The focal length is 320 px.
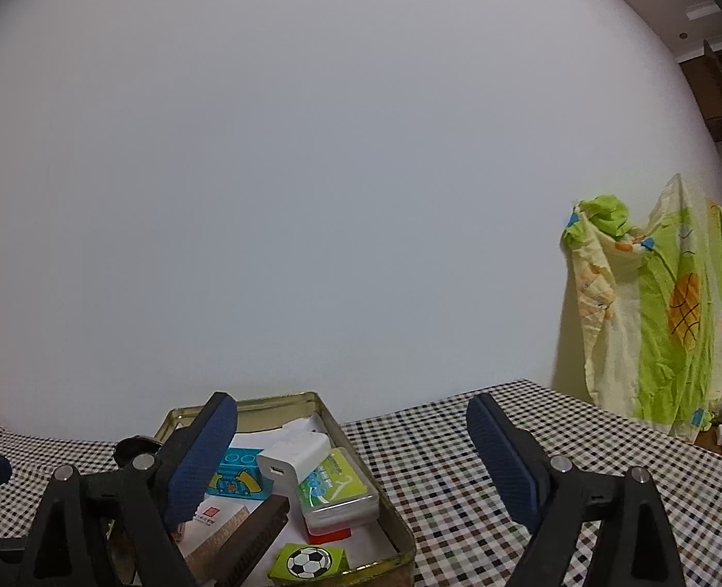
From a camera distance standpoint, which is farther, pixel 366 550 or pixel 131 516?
pixel 366 550

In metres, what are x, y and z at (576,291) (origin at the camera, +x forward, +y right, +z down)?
(0.532, 0.433, -0.007)

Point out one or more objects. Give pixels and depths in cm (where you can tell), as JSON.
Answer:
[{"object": "gold tin box", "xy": [401, 533], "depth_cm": 15.6}, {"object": "green-lidded clear case", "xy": [336, 484]}, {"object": "green football cube", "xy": [308, 561], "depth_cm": 13.3}, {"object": "white USB charger", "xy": [292, 456], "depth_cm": 20.1}, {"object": "blue brick", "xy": [238, 476], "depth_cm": 23.0}, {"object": "yellow-green patterned cloth", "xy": [651, 329]}]

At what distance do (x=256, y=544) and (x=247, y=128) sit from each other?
0.445 metres

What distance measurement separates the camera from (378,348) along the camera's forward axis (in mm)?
430

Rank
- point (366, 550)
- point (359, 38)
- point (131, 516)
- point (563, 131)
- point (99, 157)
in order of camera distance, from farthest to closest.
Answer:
point (563, 131) → point (359, 38) → point (99, 157) → point (366, 550) → point (131, 516)

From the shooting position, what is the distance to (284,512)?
8.12 inches

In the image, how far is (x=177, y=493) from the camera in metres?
0.058

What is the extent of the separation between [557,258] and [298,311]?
471 millimetres

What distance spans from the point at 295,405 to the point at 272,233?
0.734 ft

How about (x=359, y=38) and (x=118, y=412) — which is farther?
(x=359, y=38)

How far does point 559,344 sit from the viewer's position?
20.89 inches

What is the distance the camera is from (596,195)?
0.535 metres

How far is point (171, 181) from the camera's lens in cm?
33.9

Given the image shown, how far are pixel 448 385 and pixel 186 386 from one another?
15.00 inches

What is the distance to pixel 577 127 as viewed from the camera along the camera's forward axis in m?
0.509

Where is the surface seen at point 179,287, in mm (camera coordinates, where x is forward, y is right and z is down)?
(356, -230, -9)

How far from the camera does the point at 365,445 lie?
0.345 meters
